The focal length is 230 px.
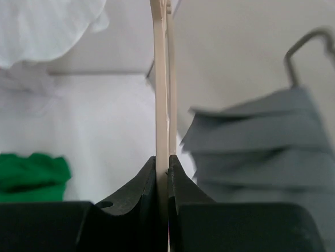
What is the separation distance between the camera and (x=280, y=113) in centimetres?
27.0

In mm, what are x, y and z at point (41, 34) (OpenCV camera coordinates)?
(-235, -169, 425)

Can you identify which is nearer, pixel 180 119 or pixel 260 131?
pixel 260 131

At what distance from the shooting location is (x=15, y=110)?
0.641 meters

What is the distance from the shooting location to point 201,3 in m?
0.686

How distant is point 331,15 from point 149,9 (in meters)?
0.521

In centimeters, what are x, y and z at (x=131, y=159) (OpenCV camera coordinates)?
(-10.7, 10.1, 68.2)

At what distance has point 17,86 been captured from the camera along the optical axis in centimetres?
67.2

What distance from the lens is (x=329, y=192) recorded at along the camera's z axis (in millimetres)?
210

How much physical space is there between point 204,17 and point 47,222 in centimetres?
74.3

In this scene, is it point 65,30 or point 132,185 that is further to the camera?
point 65,30

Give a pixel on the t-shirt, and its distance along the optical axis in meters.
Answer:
[29,176], 0.473 meters

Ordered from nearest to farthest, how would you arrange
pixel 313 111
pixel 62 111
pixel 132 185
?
pixel 132 185
pixel 313 111
pixel 62 111

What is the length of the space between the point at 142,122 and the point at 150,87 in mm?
198

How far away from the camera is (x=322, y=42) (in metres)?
0.437

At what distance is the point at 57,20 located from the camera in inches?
17.54

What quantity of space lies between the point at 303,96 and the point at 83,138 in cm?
57.4

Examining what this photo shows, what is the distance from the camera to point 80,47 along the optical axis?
29.23 inches
